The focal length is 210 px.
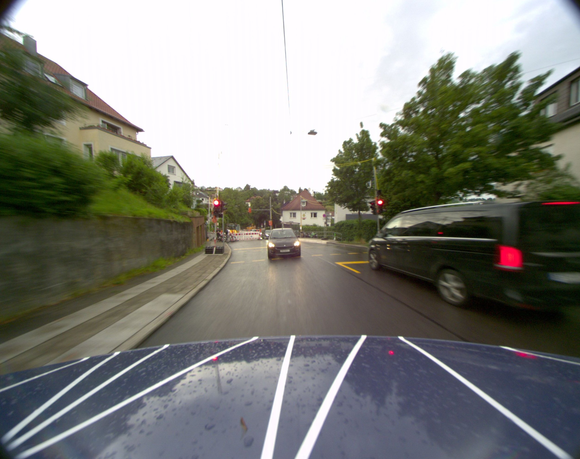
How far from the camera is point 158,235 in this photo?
8491 mm

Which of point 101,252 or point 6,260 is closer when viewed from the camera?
point 6,260

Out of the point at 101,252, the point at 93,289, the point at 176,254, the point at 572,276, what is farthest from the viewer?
the point at 176,254

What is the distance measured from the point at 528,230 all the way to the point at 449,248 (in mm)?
1103

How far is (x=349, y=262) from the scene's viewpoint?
358 inches

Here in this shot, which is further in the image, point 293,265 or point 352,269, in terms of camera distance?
point 293,265

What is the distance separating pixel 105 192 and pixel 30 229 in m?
1.47

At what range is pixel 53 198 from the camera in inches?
160

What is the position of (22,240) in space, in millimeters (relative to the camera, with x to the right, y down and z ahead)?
(-4707, 189, 3792)

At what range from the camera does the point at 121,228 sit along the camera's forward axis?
630 centimetres

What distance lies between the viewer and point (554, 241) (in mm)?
2759

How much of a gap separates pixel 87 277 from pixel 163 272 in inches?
113

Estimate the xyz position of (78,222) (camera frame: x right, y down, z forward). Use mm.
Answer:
(-4696, -146, 4761)

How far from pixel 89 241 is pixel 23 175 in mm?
1970

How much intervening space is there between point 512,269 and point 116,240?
8609 mm

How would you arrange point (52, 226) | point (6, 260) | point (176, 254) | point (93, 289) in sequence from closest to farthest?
1. point (6, 260)
2. point (52, 226)
3. point (93, 289)
4. point (176, 254)

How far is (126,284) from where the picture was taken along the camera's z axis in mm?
6167

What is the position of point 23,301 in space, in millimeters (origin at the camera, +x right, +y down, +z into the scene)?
(-4619, 1246, 3730)

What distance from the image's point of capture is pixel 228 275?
7.66 m

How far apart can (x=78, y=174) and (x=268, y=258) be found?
24.2ft

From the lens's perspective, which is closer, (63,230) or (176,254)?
(63,230)

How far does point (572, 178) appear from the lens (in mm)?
8624

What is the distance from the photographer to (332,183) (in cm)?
1772
